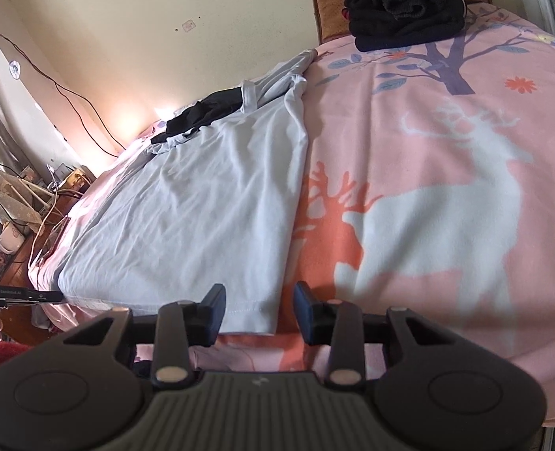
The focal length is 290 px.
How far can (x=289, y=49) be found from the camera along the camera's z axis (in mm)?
490

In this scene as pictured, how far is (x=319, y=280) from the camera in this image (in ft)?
0.52

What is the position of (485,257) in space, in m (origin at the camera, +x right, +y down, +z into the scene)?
(0.096, 0.014, 0.111)

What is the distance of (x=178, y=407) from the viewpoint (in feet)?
0.15

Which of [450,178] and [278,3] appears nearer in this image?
[450,178]

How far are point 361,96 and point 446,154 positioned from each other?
134mm

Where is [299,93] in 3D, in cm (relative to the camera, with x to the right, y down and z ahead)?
(2.6, -15.0, 31.4)

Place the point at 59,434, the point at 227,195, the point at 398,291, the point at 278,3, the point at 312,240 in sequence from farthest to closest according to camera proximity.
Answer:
the point at 278,3
the point at 227,195
the point at 312,240
the point at 398,291
the point at 59,434

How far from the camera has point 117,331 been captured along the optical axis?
69 mm

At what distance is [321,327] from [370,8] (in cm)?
40.1

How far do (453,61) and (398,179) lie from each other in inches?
7.40

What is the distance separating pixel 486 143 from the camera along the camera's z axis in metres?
0.15

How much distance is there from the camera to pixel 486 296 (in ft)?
0.34

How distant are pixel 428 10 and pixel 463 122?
0.21m

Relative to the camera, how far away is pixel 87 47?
0.59 meters

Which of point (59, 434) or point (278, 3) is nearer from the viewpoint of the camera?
point (59, 434)

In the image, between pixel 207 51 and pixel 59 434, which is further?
pixel 207 51

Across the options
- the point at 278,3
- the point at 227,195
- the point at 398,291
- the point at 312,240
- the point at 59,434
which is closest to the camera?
the point at 59,434

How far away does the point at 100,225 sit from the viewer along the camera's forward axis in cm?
37.9

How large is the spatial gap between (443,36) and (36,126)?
111.8 cm

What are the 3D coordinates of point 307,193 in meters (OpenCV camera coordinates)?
(0.021, -0.022, 0.204)

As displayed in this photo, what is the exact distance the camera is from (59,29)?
549 mm

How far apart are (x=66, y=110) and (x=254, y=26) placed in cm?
74.6
